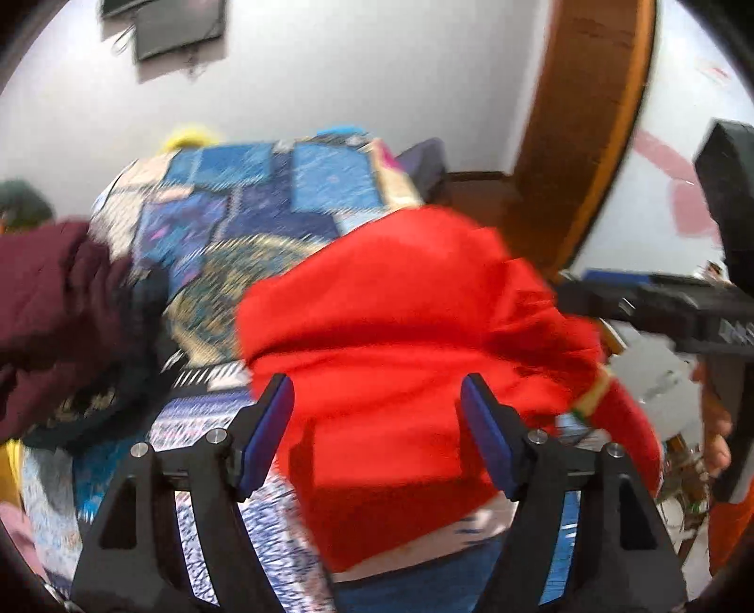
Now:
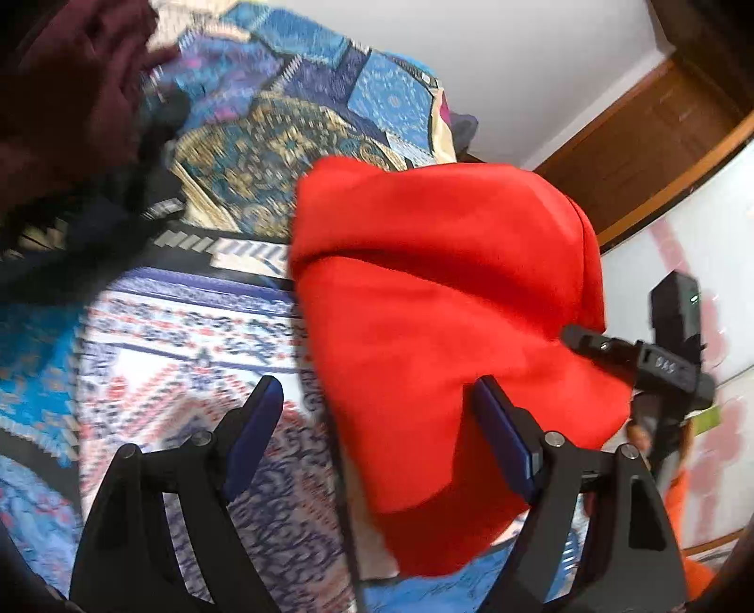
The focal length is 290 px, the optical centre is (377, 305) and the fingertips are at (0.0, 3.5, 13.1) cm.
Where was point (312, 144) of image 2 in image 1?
[247, 277]
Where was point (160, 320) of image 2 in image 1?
[190, 429]
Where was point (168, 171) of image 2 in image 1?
[167, 334]
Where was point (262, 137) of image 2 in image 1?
[216, 286]
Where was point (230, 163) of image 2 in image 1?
[203, 314]
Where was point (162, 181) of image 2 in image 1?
[165, 343]
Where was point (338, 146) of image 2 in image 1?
[265, 269]
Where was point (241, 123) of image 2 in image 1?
[200, 280]
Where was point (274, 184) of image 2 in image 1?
[232, 318]
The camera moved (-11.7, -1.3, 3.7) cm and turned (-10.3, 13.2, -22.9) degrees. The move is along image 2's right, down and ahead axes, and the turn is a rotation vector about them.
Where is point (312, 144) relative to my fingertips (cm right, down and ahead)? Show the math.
Same point in image 1: (247, 277)
Lens distortion: noticeable, but triangulation still works here
With the camera's turn undone = (247, 277) rotated by (10.3, -13.2, 22.9) degrees = (186, 142)
Disparity in x = 186 - 312 = -126 px
Pixels from centre = 186 - 377 = -191 px
Depth = (focal length * move right - pixels from centre * move ahead) / disparity = (290 * (-11.7) - (-191) * 3.7) / (-126) = (-3393 - (-706.7)) / (-126) = -2686.3 / (-126) = 21.3 cm
Right of the camera ≈ -5.5 cm
Down from the camera ≈ -13.5 cm
From the fingertips = (right, down, depth) - fingertips = (-5.5, -13.5, 21.3) - (0.0, 3.5, 13.1) = (-5.5, -17.0, 8.2) cm
Would the fingertips close on that exact spot? no
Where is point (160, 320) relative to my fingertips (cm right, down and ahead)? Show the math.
Same point in image 1: (190, 429)
Lens distortion: too large to triangulate
Estimated depth ≈ 12.7 cm
Right of the camera ≈ -12.0 cm
Down from the camera ≈ 0.9 cm
From the fingertips = (right, down, depth) - fingertips = (-12.0, 0.9, 12.7) - (0.0, 3.5, 13.1) = (-12.0, -2.6, -0.4) cm
Would the fingertips close on that exact spot? no
